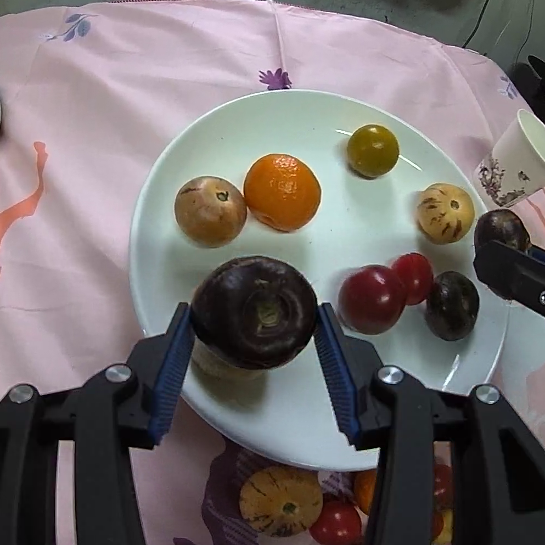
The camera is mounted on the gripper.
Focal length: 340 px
**If you removed whichever of the small dark purple fruit at (452, 313) or the tan-brown round fruit at (211, 211) is further right in the image, which would remain?
[A] the tan-brown round fruit
[B] the small dark purple fruit**
A

**Turn this picture through a half turn: is the small dark purple fruit at (452, 313) then on the left or right of it?
[A] left
[B] right**
A

